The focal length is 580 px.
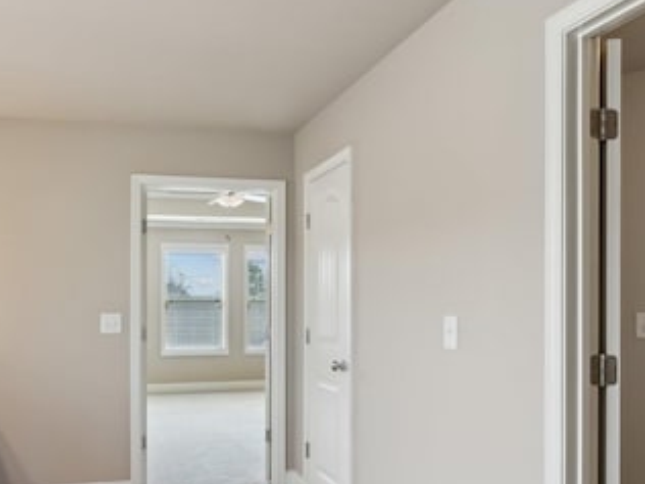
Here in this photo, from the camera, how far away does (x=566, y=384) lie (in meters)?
1.78

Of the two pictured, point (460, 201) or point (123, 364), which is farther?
point (123, 364)

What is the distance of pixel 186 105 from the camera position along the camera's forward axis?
3462 mm

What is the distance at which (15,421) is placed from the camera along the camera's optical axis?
10.8ft

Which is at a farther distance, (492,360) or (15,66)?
(15,66)

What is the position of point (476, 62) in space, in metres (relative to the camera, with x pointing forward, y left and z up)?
(2.29, -0.52, 0.62)

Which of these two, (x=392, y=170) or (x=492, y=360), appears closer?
(x=492, y=360)

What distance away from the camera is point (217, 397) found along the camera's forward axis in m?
7.63

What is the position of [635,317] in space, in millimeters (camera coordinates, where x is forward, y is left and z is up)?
(3222, -1545, -406)

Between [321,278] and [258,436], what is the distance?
2483 mm

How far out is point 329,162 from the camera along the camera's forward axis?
11.5 feet

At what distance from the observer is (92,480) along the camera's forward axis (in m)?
3.41

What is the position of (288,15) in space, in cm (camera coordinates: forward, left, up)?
(251, 16, 90)

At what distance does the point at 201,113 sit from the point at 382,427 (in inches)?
84.2

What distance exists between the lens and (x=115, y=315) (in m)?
3.58

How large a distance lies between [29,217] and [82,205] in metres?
0.34

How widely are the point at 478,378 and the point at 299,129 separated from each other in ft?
7.85

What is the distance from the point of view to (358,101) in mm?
3226

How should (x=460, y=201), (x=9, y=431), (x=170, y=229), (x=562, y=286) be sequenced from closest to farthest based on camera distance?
(x=562, y=286), (x=460, y=201), (x=9, y=431), (x=170, y=229)

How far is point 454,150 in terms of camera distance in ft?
7.83

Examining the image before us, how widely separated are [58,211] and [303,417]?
2069 millimetres

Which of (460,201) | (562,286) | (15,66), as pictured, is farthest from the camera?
(15,66)

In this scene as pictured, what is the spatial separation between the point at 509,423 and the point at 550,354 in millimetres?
317
